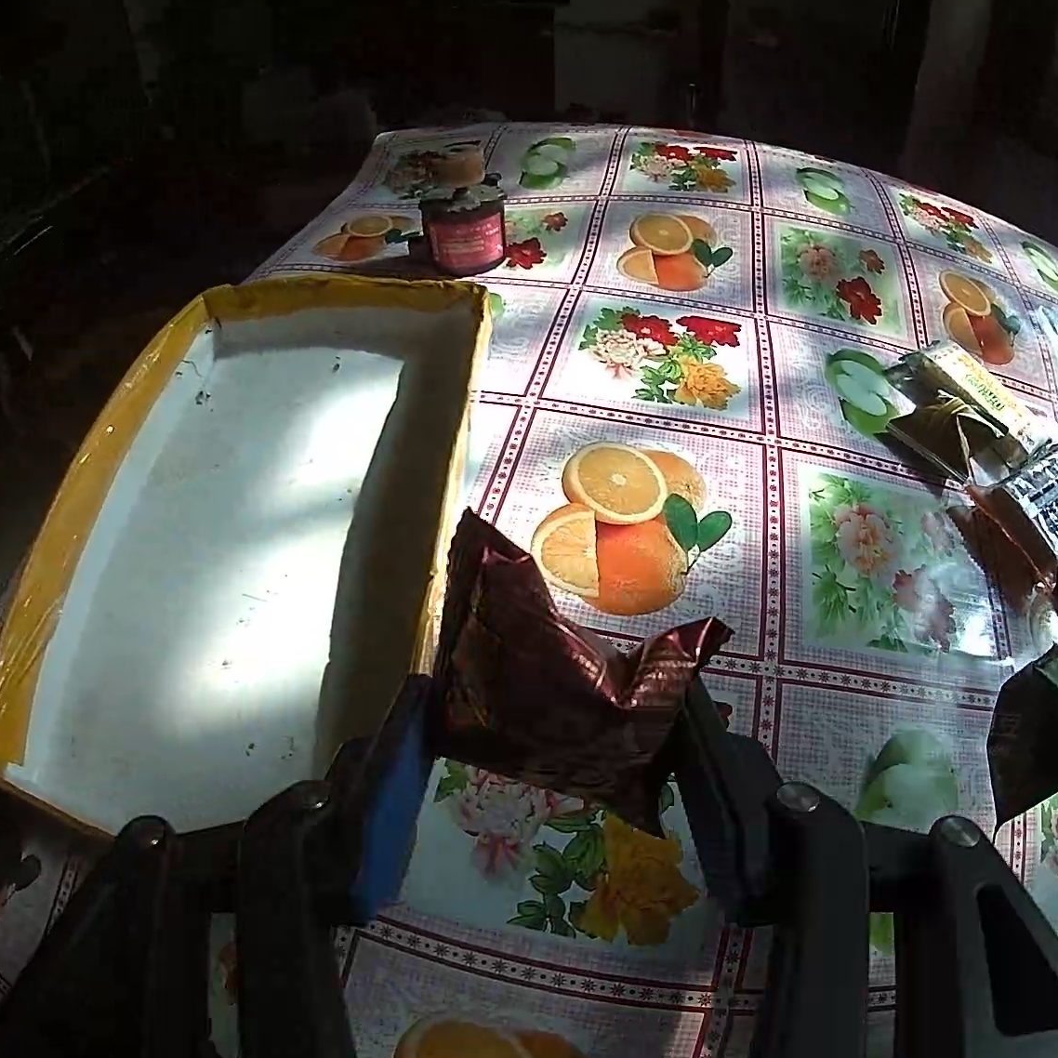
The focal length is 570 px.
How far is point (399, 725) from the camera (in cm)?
9.5
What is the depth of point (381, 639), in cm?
21.0
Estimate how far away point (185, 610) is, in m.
0.213
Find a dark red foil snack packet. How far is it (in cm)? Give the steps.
Position in the image: (547, 706)
Opposite edges: (442, 628), (676, 714)
Size in the image = √((676 - 442)² + (714 - 628)²) = 249 px
Real size ≈ 4.5 cm
Depth = focal length · real size / size in the image = 570 · 4.5 / 249 = 10.3 cm
